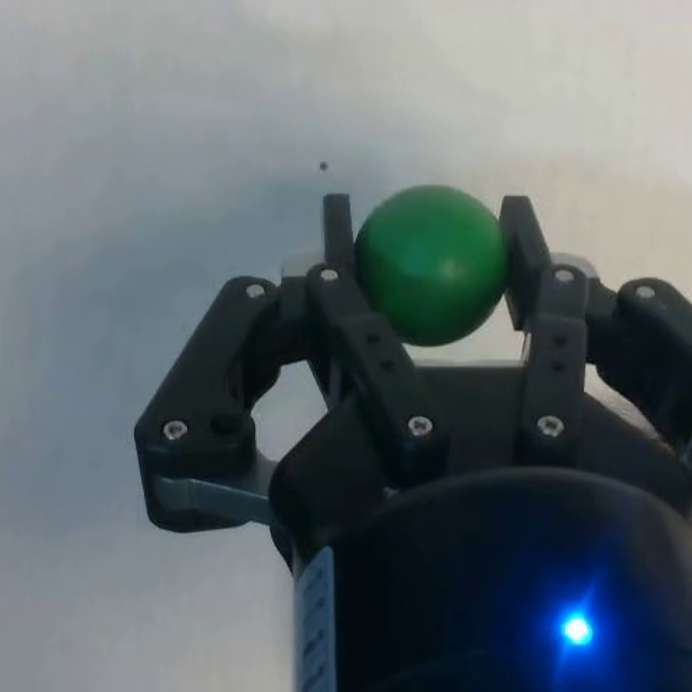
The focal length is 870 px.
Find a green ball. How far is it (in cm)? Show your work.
Position in the image: (430, 248)
Edge pixels: (382, 205), (485, 318)
Size in pixels = sqrt((485 - 382)^2 + (318 - 205)^2) = 153 px
True size: about 3.6 cm
Depth = focal length * true size / size in pixels = 870 * 3.6 / 153 = 20.5 cm
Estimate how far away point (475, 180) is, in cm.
30.9
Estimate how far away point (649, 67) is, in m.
0.285
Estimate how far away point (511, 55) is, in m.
0.284
